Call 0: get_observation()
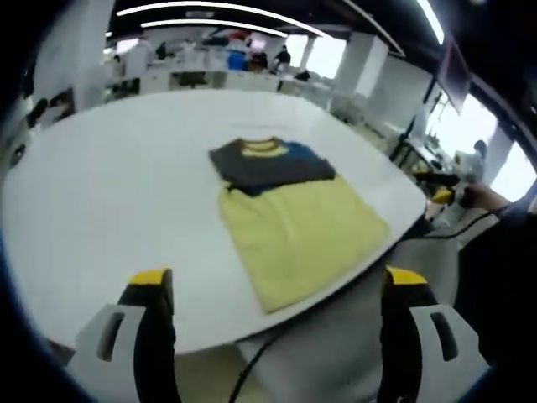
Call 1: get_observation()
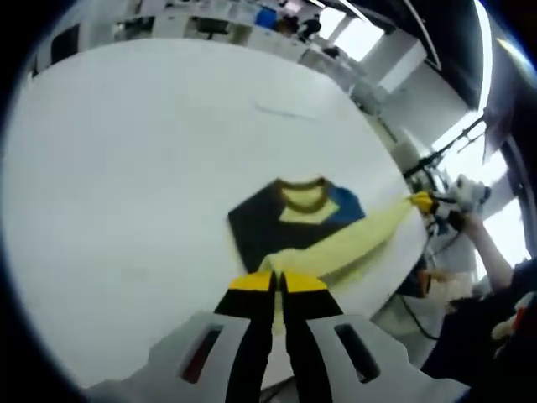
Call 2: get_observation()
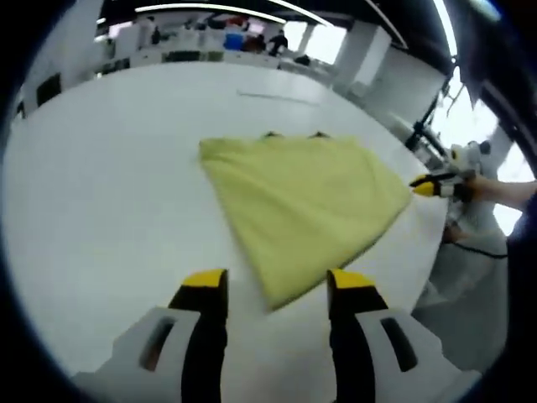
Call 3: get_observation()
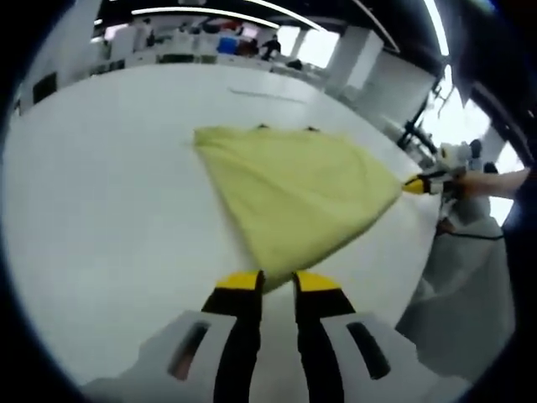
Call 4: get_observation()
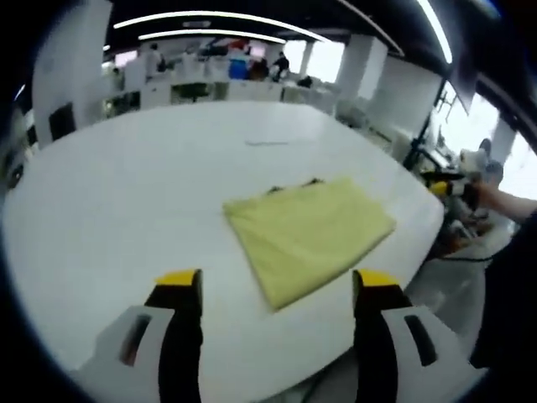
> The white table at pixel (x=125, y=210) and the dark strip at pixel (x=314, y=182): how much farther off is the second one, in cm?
about 18.4 cm
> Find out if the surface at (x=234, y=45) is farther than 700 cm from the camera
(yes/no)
no
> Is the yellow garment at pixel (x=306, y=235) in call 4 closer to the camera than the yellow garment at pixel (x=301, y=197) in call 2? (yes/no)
no
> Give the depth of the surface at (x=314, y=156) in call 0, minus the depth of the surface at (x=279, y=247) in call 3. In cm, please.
39.5 cm
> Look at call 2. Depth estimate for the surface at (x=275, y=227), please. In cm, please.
about 17.5 cm
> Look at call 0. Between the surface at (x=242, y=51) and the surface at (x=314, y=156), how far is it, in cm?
about 577.6 cm
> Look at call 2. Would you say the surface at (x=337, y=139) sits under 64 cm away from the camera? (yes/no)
yes
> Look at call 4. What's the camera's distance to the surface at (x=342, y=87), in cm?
about 373.2 cm
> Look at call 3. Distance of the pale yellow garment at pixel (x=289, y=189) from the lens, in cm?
about 20.3 cm
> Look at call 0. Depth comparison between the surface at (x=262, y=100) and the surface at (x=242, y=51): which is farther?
the surface at (x=242, y=51)
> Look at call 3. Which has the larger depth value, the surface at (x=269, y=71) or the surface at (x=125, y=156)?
the surface at (x=269, y=71)
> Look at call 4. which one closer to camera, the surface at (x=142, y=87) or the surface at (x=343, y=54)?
the surface at (x=142, y=87)
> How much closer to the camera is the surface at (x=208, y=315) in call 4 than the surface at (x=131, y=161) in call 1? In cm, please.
3.1 cm
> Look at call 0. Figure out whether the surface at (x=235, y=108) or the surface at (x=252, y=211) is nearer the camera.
the surface at (x=252, y=211)
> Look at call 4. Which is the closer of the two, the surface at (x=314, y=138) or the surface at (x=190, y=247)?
the surface at (x=190, y=247)
